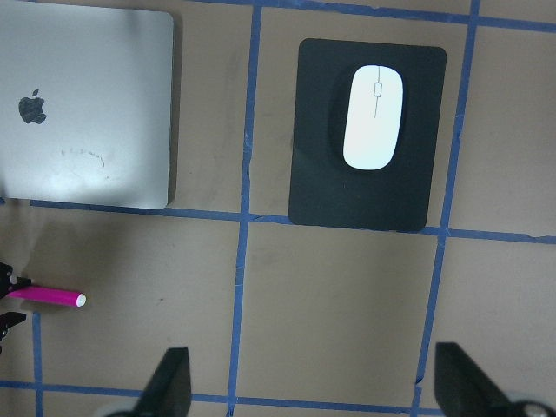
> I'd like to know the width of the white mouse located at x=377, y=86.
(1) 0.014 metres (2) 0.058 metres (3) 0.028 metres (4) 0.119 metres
2
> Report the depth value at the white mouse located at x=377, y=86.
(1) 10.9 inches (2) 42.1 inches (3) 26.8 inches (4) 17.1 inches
4
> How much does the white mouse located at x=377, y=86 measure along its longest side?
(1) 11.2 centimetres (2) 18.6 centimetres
1
